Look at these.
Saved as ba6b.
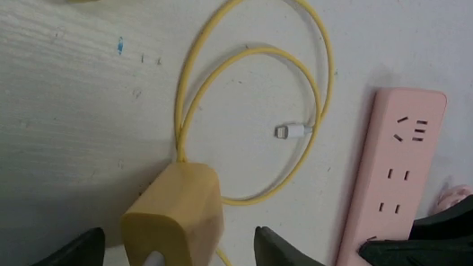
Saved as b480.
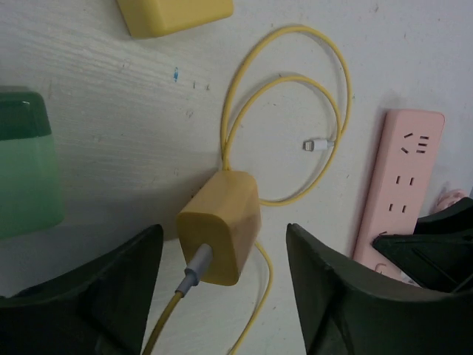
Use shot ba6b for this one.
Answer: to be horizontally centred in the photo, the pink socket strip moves left.
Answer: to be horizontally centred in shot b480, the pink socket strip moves left.
